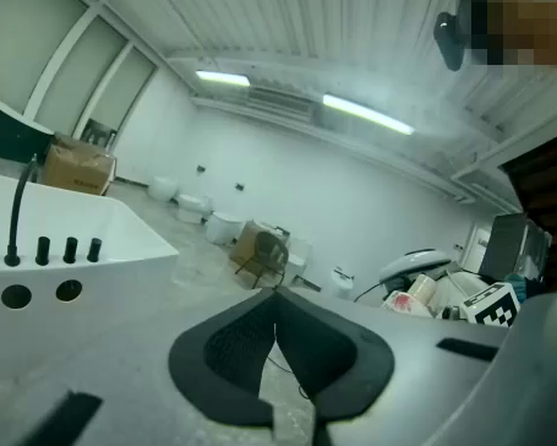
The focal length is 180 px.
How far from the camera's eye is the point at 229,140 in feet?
13.328

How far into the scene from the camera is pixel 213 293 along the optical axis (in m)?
1.872

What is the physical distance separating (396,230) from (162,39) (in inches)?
239.57

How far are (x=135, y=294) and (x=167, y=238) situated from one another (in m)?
1.762

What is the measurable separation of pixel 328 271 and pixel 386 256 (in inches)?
44.96

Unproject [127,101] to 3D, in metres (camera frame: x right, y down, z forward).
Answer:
(-3.296, -2.567, 2.753)

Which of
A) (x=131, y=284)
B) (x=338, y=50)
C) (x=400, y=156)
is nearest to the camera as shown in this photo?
(x=131, y=284)

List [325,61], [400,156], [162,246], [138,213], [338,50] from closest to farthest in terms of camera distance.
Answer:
[162,246] < [338,50] < [325,61] < [138,213] < [400,156]

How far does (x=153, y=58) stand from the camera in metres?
2.600

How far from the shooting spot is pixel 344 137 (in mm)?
3140

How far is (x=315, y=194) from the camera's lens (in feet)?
11.915

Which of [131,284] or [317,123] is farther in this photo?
[317,123]

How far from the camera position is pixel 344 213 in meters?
3.506

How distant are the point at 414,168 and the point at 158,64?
5.836 metres

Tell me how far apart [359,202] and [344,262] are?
119.0 cm

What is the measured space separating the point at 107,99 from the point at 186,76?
1.935 meters

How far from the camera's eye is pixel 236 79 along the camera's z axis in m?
2.516

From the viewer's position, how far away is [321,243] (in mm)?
3607

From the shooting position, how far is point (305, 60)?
1910mm

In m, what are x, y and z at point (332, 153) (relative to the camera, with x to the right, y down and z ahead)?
(1.120, -1.394, 3.543)

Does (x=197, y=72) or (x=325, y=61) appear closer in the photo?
(x=325, y=61)

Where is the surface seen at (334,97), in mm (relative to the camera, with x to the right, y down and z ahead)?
(767, -1621, 2042)
